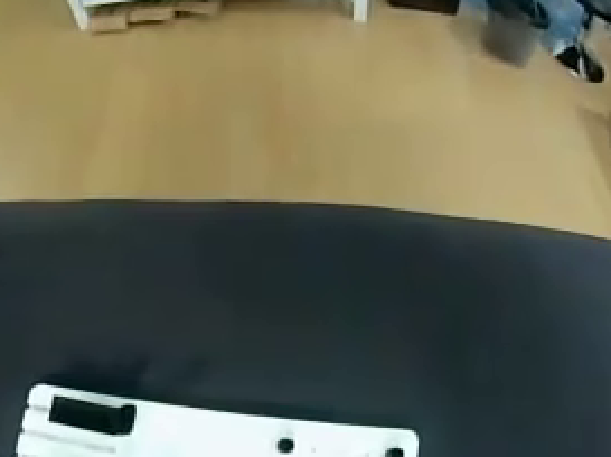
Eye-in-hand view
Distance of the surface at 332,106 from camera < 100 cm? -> no
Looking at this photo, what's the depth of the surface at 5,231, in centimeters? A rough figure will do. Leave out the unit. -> 38
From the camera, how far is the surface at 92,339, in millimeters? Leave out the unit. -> 338
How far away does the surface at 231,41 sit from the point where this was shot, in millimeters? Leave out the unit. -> 1697
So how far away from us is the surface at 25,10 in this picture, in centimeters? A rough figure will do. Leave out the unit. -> 185
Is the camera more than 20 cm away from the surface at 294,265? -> yes
